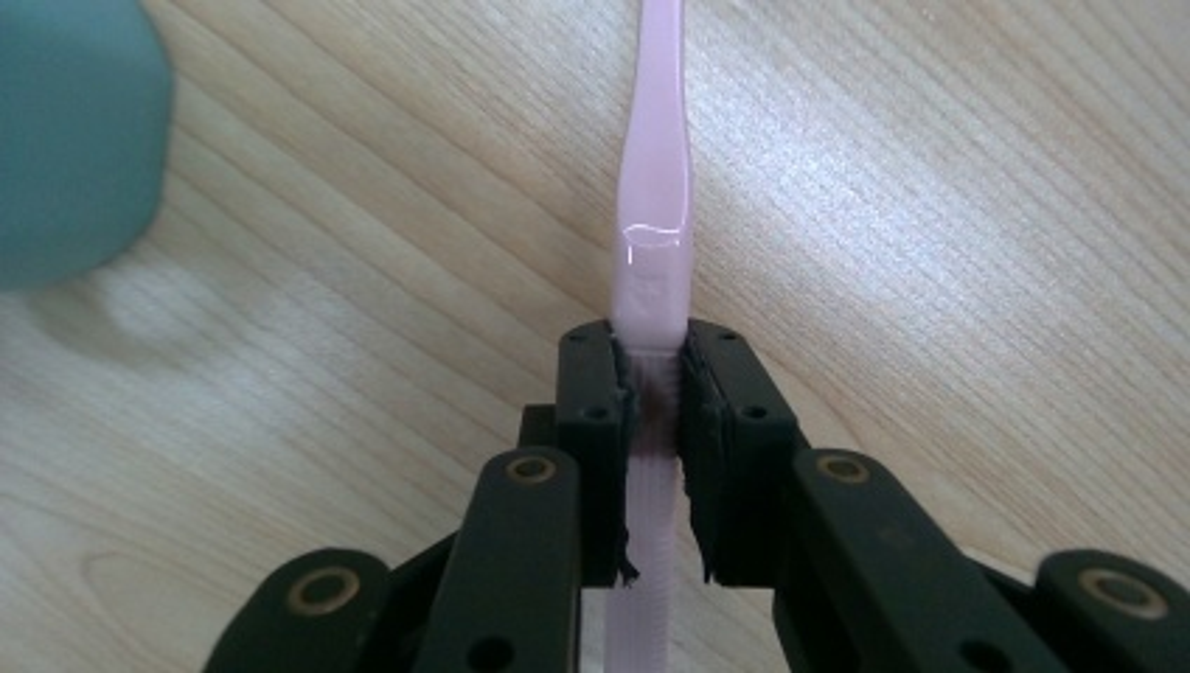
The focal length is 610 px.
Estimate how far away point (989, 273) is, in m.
0.125
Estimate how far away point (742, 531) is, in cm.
7.8
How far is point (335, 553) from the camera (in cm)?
6.1
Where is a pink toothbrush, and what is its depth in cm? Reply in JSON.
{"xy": [655, 245], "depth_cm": 9.3}
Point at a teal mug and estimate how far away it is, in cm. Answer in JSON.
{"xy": [85, 65], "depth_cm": 10.0}
